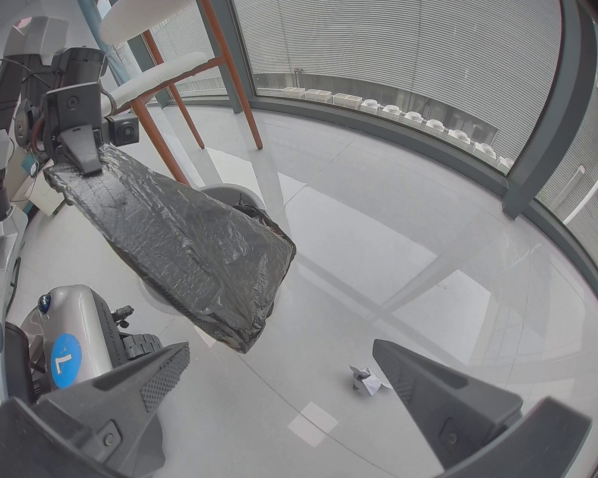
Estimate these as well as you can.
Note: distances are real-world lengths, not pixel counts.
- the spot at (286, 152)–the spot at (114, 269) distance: 31 inches
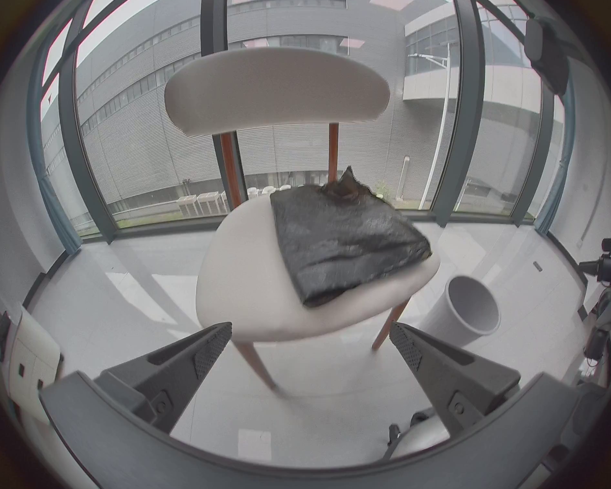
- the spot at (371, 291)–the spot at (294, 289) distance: 4 inches
